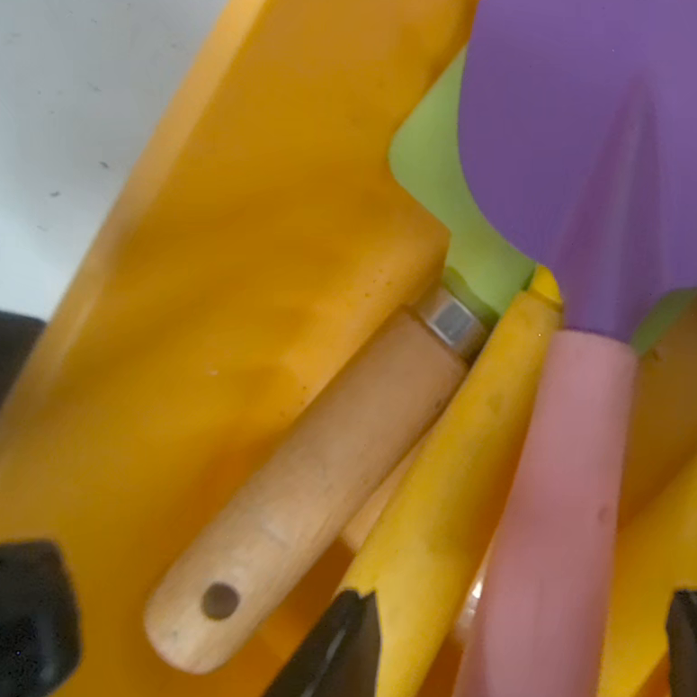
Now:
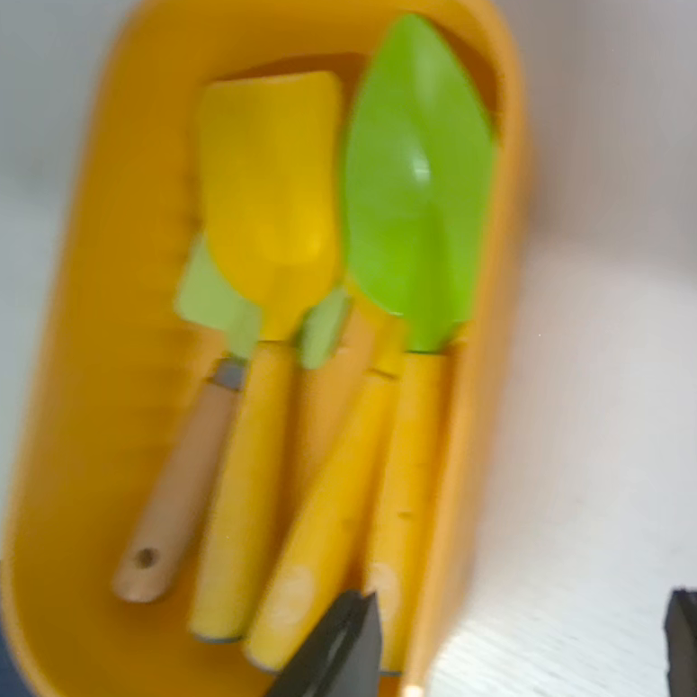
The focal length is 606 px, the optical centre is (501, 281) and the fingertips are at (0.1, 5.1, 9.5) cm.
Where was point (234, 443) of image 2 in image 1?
[430, 455]
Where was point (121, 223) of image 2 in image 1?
out of view
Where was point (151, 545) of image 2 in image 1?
[232, 579]
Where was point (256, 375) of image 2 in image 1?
[500, 350]
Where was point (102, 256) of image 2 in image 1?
[319, 13]
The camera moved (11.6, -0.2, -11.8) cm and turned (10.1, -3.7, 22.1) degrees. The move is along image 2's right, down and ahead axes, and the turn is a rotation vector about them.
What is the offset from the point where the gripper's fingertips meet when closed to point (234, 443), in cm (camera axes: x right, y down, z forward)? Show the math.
Match in image 1: (430, 455)
Lens distortion: small
Without the rotation = (430, 455) rotated by (-10.1, 3.7, -22.1) degrees = (562, 583)
Shift in x = 562 - 234 = 328 px
Pixels from centre = 562 - 501 = 61 px
Depth = (focal length · move right - pixels from centre · move ahead) / shift = (606 · 11.6 - 61 · (-11.8)) / 328 = (7029.6 - (-719.8)) / 328 = 7749.4 / 328 = 23.6 cm
Right of the camera ≈ -10.4 cm
Down from the camera ≈ 5.9 cm
Offset = (right, down, depth) - fingertips = (-10.4, 5.9, 23.6) - (0.1, 5.1, 9.5) = (-10.5, 0.8, 14.1) cm
If I closed now, would that point be between the fingertips? no
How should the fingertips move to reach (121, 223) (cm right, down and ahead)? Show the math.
Match in image 1: out of view, so can't triangulate
Estimated depth ≈ 23.5 cm
Right of the camera ≈ -14.8 cm
Down from the camera ≈ -2.1 cm
Offset = (right, down, depth) - fingertips = (-14.8, -2.1, 23.5) - (0.1, 5.1, 9.5) = (-14.9, -7.2, 14.0) cm
If I closed now, would that point be between the fingertips? no
